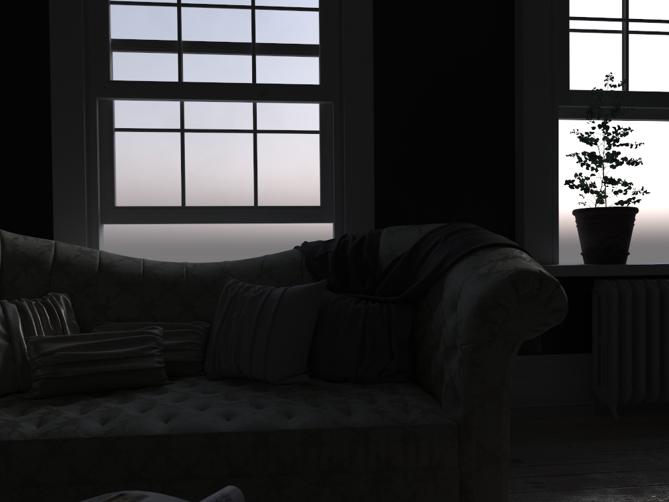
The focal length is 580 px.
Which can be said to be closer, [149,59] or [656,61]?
[149,59]

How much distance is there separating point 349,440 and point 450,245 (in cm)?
95

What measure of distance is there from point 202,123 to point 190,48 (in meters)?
0.43

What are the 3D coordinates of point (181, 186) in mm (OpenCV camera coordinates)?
(-907, -451, 3442)

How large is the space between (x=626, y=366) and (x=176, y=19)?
10.9 ft

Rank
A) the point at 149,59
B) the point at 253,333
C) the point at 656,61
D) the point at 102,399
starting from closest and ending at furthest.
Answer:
the point at 102,399
the point at 253,333
the point at 149,59
the point at 656,61

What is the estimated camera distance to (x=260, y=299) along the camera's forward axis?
256 centimetres

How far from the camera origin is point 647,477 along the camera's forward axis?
100 inches

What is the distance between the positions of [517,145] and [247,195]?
5.63 ft

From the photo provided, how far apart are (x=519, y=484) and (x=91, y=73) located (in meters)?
3.09

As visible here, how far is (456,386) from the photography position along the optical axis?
2.05 metres

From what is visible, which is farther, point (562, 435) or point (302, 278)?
point (562, 435)

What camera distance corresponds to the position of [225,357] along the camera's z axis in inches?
99.4

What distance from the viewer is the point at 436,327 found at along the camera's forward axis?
7.76 ft

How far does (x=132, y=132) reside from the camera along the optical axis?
3414mm

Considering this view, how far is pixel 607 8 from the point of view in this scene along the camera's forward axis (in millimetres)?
3657

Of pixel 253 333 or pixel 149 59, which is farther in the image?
pixel 149 59

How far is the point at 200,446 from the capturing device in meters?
1.89

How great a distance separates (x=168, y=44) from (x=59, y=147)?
0.86 metres

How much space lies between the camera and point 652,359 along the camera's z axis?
11.3 ft

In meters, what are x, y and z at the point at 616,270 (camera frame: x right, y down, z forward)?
(1.69, 0.05, 3.47)

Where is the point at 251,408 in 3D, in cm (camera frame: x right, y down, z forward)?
(-30, 52, 207)

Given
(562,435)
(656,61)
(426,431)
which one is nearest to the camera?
(426,431)
